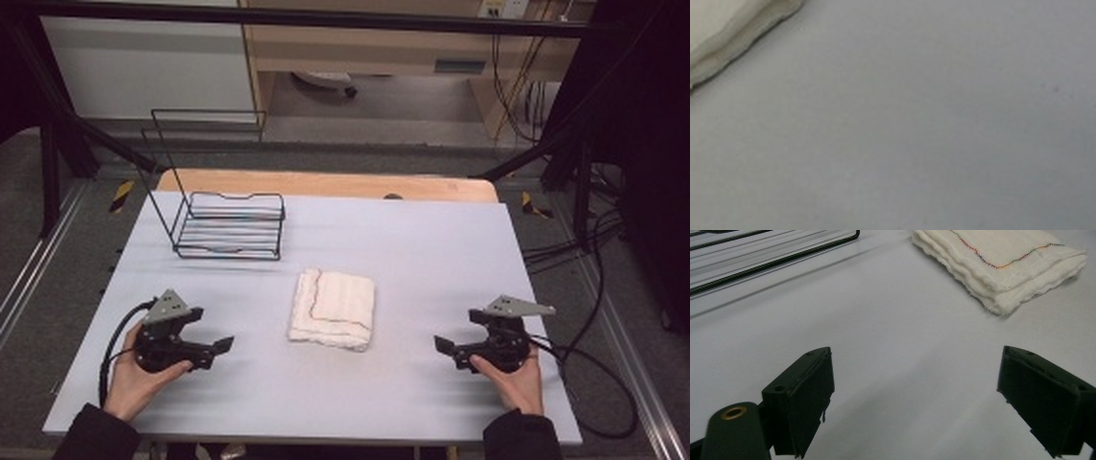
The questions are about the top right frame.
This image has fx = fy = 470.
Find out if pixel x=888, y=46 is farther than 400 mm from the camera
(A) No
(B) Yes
A
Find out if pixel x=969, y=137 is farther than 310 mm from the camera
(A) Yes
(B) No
B
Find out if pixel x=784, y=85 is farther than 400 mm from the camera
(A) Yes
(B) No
B
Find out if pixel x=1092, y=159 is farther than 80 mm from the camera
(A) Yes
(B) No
A
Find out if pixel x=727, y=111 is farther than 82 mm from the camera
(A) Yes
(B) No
A
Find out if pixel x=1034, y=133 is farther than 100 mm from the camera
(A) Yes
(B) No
A
